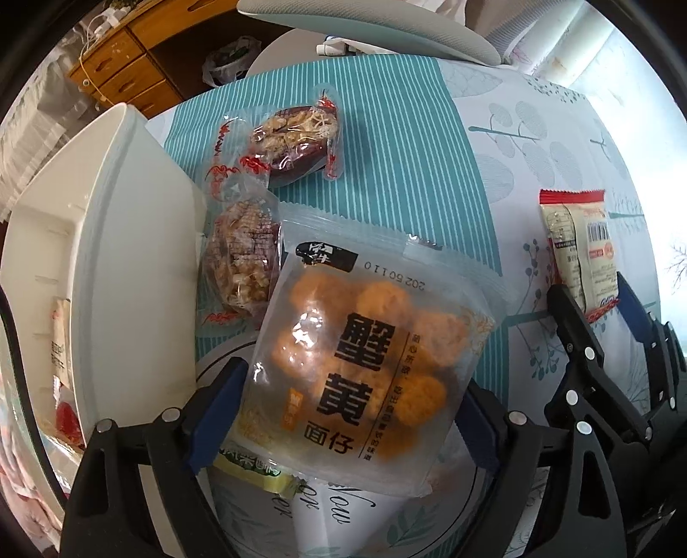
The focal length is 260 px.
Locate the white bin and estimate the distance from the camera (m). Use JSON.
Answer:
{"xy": [137, 266], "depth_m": 0.084}

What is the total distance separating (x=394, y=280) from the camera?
91mm

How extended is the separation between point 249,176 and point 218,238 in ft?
0.111

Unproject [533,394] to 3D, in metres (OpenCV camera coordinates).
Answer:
(0.115, 0.062, 0.119)

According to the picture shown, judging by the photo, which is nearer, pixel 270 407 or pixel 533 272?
pixel 270 407

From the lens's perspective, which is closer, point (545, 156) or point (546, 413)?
point (546, 413)

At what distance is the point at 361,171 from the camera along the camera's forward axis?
0.141 meters

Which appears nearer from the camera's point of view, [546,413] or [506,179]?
[546,413]

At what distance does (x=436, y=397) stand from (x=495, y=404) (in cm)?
2.3

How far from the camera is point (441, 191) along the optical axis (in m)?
0.137

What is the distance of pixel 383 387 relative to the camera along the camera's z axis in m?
0.085

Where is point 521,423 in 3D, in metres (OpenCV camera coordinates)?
(0.058, 0.043, 0.063)

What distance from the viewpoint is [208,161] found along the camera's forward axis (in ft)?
0.408

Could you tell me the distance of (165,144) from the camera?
0.519 feet

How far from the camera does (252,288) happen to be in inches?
4.30

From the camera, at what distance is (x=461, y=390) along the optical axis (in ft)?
0.281

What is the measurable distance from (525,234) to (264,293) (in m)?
0.150

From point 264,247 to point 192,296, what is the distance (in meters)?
0.055

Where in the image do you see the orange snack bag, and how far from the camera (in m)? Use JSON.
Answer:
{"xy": [369, 368], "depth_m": 0.086}
